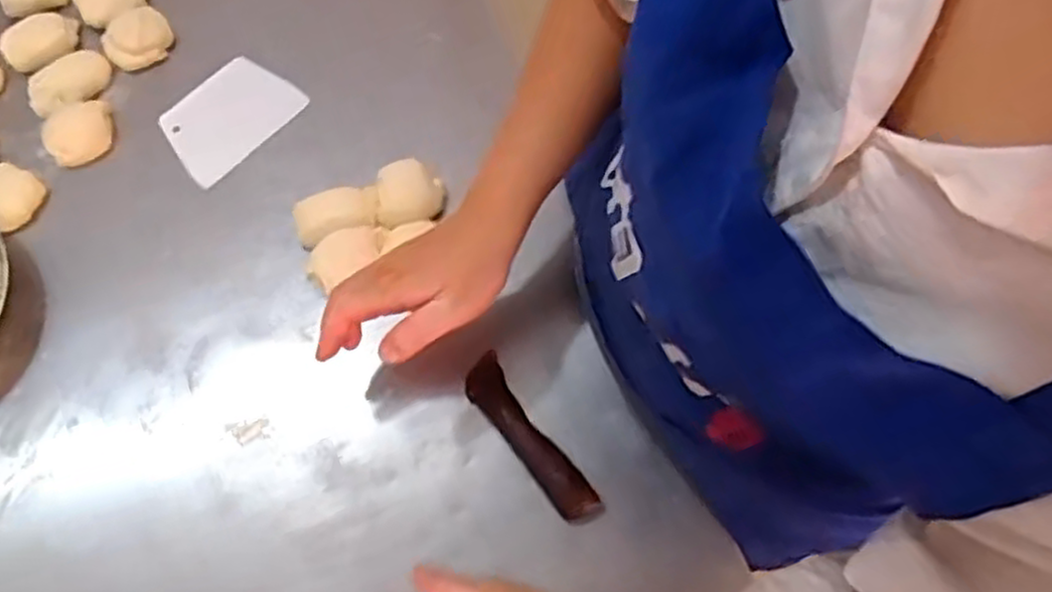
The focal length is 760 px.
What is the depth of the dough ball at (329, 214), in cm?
68.1
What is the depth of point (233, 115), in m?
0.733
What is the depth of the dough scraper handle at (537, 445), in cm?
59.7
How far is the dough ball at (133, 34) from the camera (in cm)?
75.8
